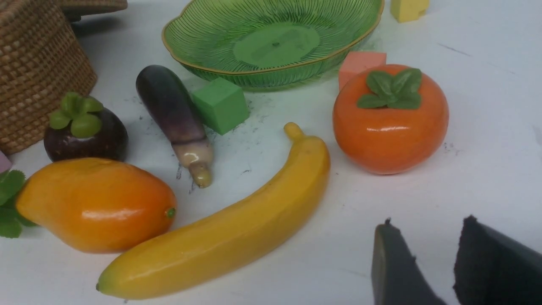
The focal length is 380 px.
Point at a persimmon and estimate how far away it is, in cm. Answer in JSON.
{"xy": [390, 108], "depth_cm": 26.2}
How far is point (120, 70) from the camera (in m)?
0.488
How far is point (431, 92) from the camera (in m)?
0.268
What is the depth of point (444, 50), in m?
0.408
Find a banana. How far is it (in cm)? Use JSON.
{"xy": [200, 251], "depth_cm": 22.4}
